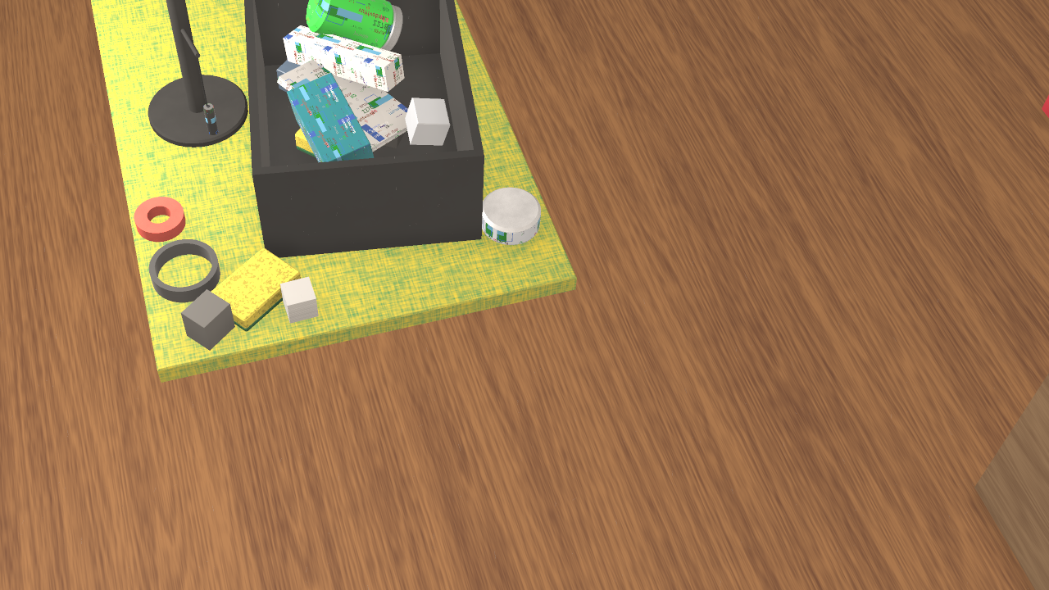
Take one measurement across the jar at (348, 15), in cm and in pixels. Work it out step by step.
True size ≈ 13.7 cm
Edges: (307, 5), (400, 28)
Size in pixels = √((400 - 307)² + (28 - 5)²) = 96 px
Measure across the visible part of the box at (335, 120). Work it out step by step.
True size ≈ 7.0 cm
Edges: (306, 137), (352, 112)
Size in pixels = √((352 - 306)² + (137 - 112)²) = 52 px
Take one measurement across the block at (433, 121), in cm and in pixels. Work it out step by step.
True size ≈ 6.2 cm
Edges: (406, 121), (449, 122)
Size in pixels = √((449 - 406)² + (122 - 121)²) = 43 px
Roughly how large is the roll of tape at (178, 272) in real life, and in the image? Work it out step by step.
True size ≈ 9.5 cm
Edges: (151, 279), (218, 262)
Size in pixels = √((218 - 151)² + (279 - 262)²) = 69 px
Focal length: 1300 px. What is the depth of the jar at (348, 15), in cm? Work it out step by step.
Distance from the camera = focal length × true size / size in pixels = 1300 × 13.7 / 96 = 185.5 cm
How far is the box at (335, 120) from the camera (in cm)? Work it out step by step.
Distance from the camera = focal length × true size / size in pixels = 1300 × 7.0 / 52 = 175.0 cm
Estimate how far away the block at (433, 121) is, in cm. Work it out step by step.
Distance from the camera = focal length × true size / size in pixels = 1300 × 6.2 / 43 = 187.4 cm
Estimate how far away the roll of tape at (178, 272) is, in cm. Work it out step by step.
Distance from the camera = focal length × true size / size in pixels = 1300 × 9.5 / 69 = 179.0 cm
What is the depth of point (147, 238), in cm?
180.5
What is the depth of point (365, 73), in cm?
183.3
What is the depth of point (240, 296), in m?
1.725
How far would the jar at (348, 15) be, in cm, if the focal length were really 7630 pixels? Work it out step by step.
Distance from the camera = focal length × true size / size in pixels = 7630 × 13.7 / 96 = 1088.9 cm
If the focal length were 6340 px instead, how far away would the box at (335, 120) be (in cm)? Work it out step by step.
Distance from the camera = focal length × true size / size in pixels = 6340 × 7.0 / 52 = 853.5 cm
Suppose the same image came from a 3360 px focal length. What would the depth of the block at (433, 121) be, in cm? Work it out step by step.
Distance from the camera = focal length × true size / size in pixels = 3360 × 6.2 / 43 = 484.5 cm
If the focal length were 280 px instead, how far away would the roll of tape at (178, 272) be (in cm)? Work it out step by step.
Distance from the camera = focal length × true size / size in pixels = 280 × 9.5 / 69 = 38.6 cm
